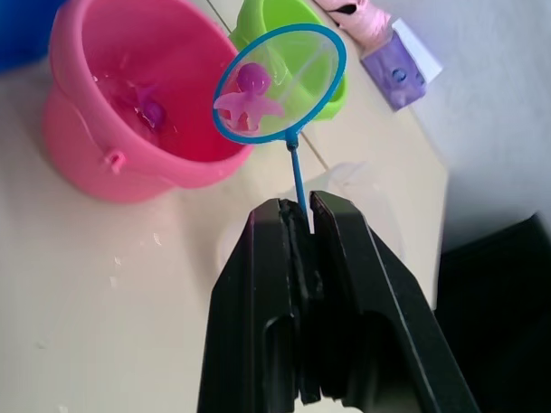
**the depth at the spot at pixel (0,58)? Give it in cm.**
20.8

**Relative to the camera, is the spot at pixel (145,234) farther off than the spot at pixel (267,70)? (Y/N)**
Y

**Which is further off, the spot at pixel (517,47) or the spot at pixel (327,48)?**
spot at pixel (517,47)

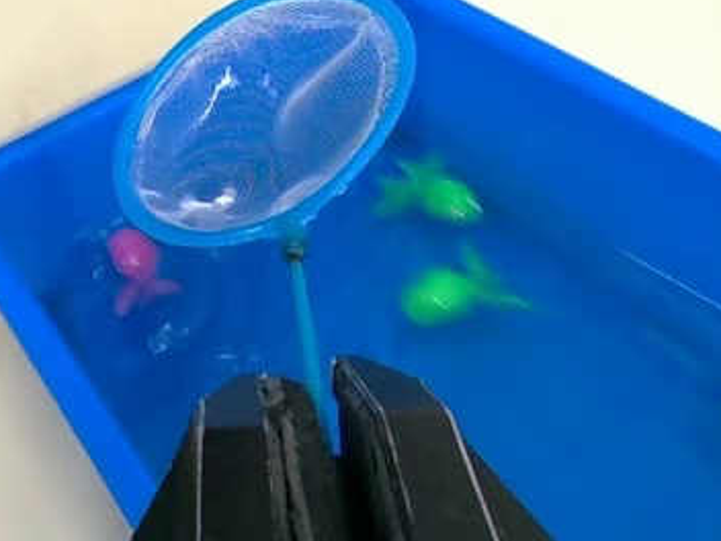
**the depth at the spot at pixel (293,509)? Give it in cm.**
6.5

**Relative to the camera, is the spot at pixel (271,216) farther off than the spot at pixel (35,160)? (Y/N)**
N

**Which is further off, the spot at pixel (85,322) or the spot at pixel (267,232)?**
spot at pixel (85,322)

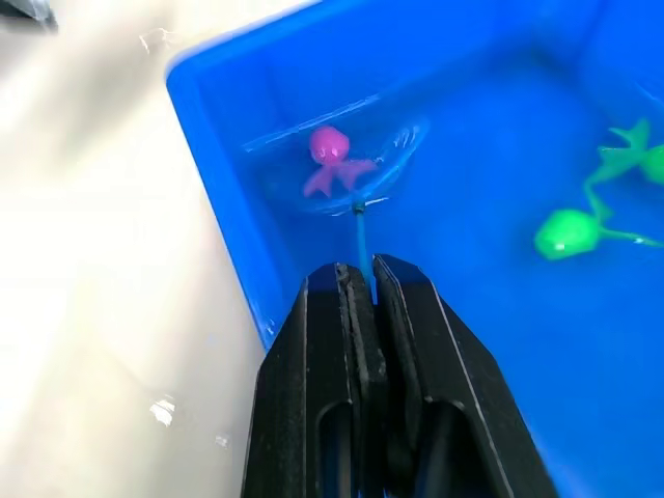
**the depth at the spot at pixel (382,196)? Give it in cm.**
18.8

